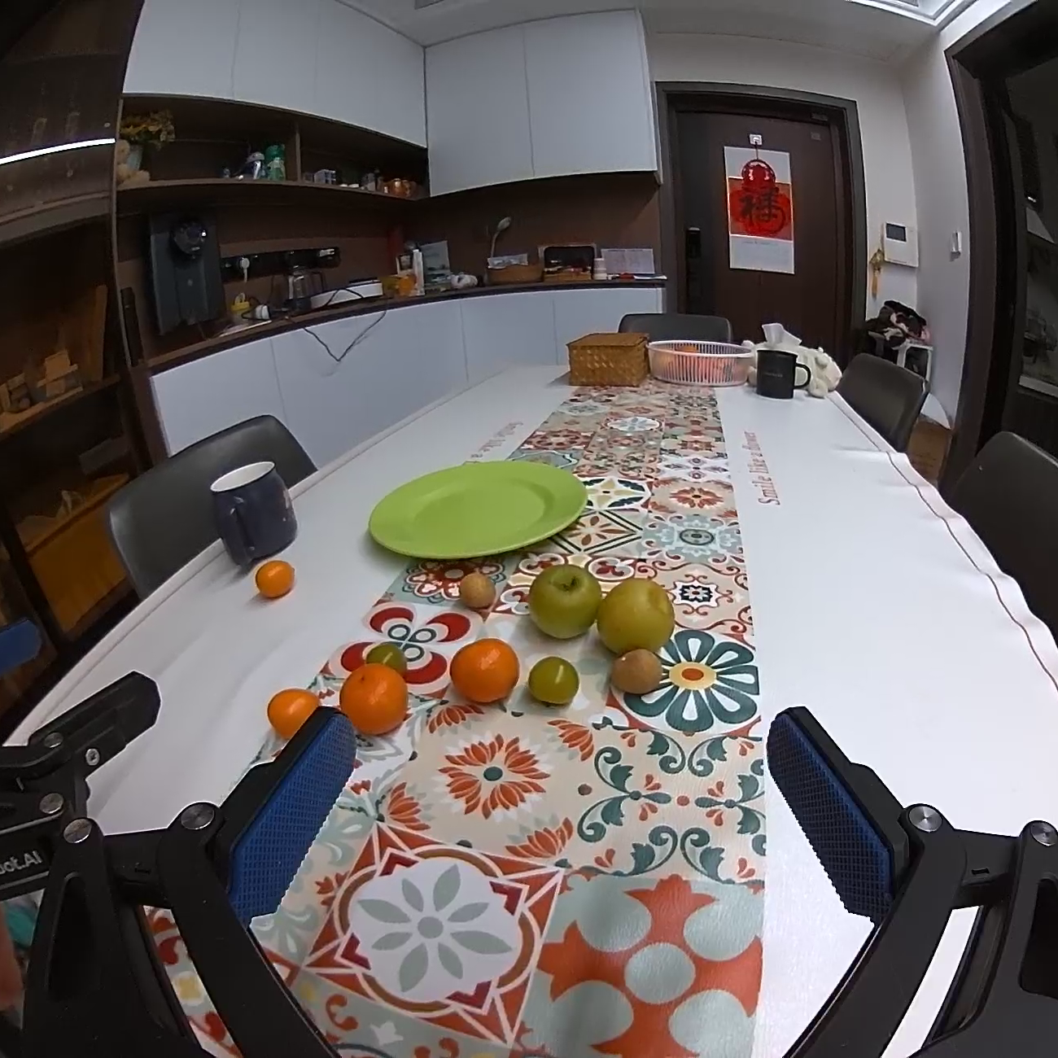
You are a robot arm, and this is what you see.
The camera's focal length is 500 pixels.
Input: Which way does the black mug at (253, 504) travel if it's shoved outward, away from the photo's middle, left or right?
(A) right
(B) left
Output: B
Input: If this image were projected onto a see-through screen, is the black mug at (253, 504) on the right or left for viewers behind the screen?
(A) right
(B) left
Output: A
